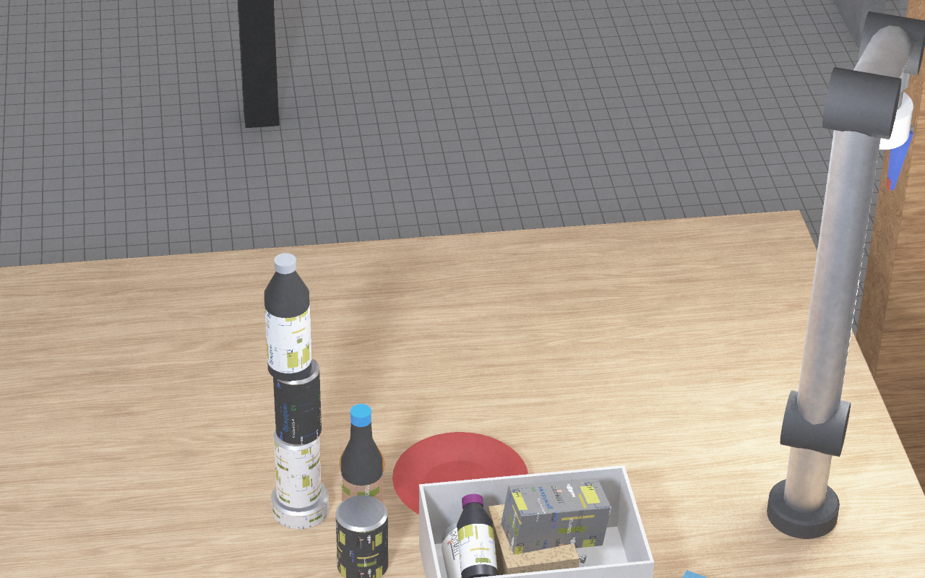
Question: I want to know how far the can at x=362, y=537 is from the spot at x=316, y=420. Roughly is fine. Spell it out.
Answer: Eighteen centimetres

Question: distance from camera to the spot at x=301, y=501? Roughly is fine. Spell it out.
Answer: Three hundred twenty-eight centimetres

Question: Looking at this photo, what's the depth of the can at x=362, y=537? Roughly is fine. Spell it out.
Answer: Three hundred sixteen centimetres

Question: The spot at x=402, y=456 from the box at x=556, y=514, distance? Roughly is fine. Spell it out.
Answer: Thirty-seven centimetres

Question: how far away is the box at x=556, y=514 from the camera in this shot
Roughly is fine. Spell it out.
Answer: Three hundred eleven centimetres

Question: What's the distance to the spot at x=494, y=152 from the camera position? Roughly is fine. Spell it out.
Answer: Five hundred forty-six centimetres

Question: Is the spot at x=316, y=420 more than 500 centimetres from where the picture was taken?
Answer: No

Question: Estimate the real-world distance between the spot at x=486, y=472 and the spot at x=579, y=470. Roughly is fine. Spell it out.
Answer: Twenty-one centimetres

